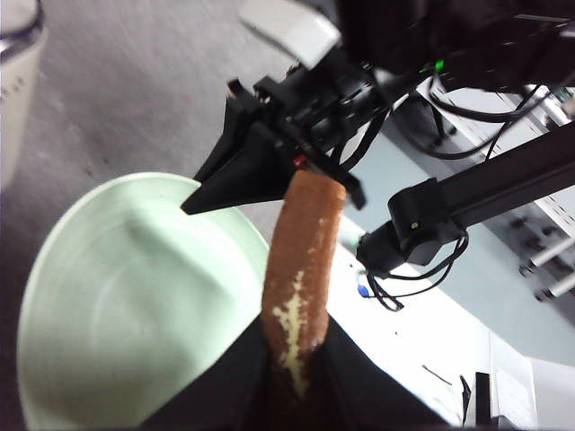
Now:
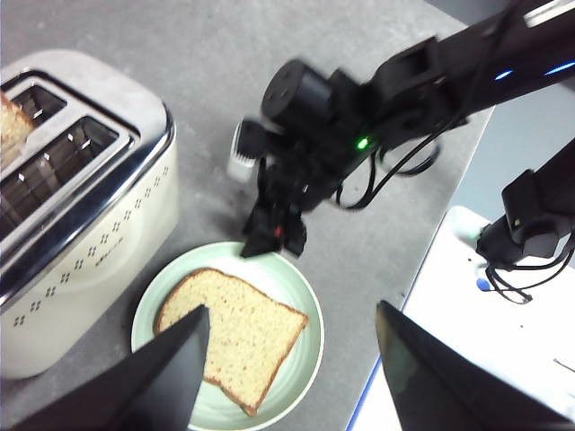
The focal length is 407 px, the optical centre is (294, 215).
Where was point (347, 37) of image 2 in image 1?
[236, 25]
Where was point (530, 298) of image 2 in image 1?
[402, 306]
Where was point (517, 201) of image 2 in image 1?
[408, 206]
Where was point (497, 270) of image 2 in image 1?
[375, 277]
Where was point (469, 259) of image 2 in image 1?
[351, 265]
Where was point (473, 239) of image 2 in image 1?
[353, 246]
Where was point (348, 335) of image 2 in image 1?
hidden
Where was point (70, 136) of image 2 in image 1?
out of view
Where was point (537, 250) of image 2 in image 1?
[419, 258]
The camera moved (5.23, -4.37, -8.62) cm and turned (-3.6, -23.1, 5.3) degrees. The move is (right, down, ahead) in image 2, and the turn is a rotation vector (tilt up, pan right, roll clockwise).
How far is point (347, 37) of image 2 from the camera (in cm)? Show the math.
Same point in image 1: (236, 25)
Lens distortion: small
Without the rotation = (236, 25) rotated by (3.6, 23.1, -5.3) degrees = (384, -12)
Disparity in y = -12 - 37 = -49 px
Pixels from centre = -12 - 215 = -227 px
Depth = (focal length * move down - pixels from centre * move ahead) / disparity = (407 * (-4.37) - (-227) * (-8.62)) / (-49) = (-1778.59 - 1956.74) / (-49) = -3735.33 / (-49) = 76.2 cm
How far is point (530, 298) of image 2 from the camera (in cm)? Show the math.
Same point in image 1: (402, 306)
Lens distortion: small
Without the rotation = (402, 306) rotated by (3.6, 23.1, -5.3) degrees = (618, 275)
Disparity in x = 618 - 530 = 88 px
Pixels from centre = 618 - 294 = 324 px
Depth = (focal length * move right - pixels from centre * move ahead) / disparity = (407 * 5.23 - 324 * (-8.62)) / 88 = (2128.61 - (-2792.88)) / 88 = 4921.49 / 88 = 55.9 cm
